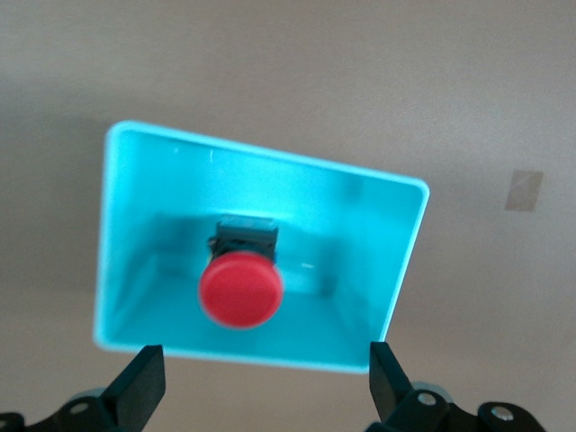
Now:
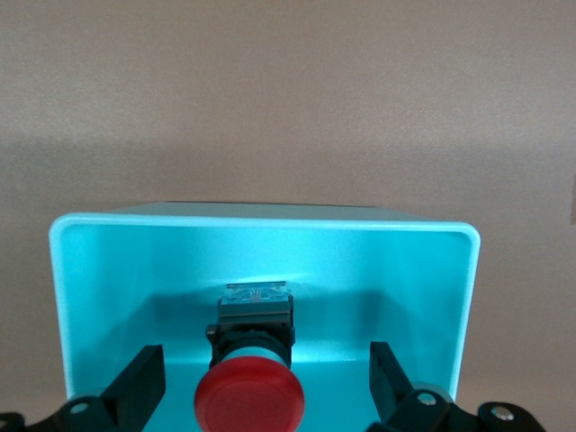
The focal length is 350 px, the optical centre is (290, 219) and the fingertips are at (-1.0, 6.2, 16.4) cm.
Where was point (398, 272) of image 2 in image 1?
[363, 222]
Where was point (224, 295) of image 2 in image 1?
[222, 220]
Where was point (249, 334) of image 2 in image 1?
[243, 246]
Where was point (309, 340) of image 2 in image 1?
[285, 271]
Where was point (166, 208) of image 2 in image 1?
[194, 131]
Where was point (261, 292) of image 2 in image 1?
[252, 222]
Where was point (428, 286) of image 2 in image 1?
[385, 231]
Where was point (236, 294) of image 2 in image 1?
[232, 221]
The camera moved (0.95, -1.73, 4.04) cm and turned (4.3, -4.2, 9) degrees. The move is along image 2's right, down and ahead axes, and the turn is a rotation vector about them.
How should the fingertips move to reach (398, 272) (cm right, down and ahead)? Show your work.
In image 1: (363, 222)
Lens distortion: small
With the camera's turn undone = (363, 222) rotated by (-4.3, 4.2, -9) degrees = (392, 235)
Disparity in y = 235 − 272 = -37 px
Pixels from centre = 235 − 219 = 16 px
Depth = (focal length × move down − pixels from centre × move ahead) ÷ disparity = (350 × (-1.73) − 16 × 4.04) ÷ (-37) = (-605.5 − 64.64) ÷ (-37) = -670.14 ÷ (-37) = 18.1 cm
Right of the camera = (x − centre x) × depth ÷ focal length = (398 − 290) × 18.1 ÷ 350 = 5.6 cm
Down from the camera = (y − centre y) × depth ÷ focal length = (272 − 219) × 18.1 ÷ 350 = 2.7 cm
Offset = (right, down, depth) − fingertips = (5.6, 2.7, 18.1) − (-1.0, 6.2, 16.4) = (6.6, -3.5, 1.7) cm
If I closed now, would that point be between the fingertips? no
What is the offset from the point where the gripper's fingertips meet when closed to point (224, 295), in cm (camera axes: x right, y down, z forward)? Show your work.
In image 1: (222, 220)
Lens distortion: small
With the camera's turn undone = (222, 220) rotated by (-4.3, 4.2, -9) degrees = (251, 255)
Disparity in y = 255 − 295 = -40 px
Pixels from centre = 255 − 219 = 36 px
Depth = (focal length × move down − pixels from centre × move ahead) ÷ disparity = (350 × (-1.73) − 36 × 4.04) ÷ (-40) = (-605.5 − 145.44) ÷ (-40) = -750.94 ÷ (-40) = 18.8 cm
Right of the camera = (x − centre x) × depth ÷ focal length = (224 − 290) × 18.8 ÷ 350 = -3.5 cm
Down from the camera = (y − centre y) × depth ÷ focal length = (295 − 219) × 18.8 ÷ 350 = 4.1 cm
Offset = (right, down, depth) − fingertips = (-3.5, 4.1, 18.8) − (-1.0, 6.2, 16.4) = (-2.5, -2.1, 2.4) cm
If I closed now, would that point be between the fingertips? no
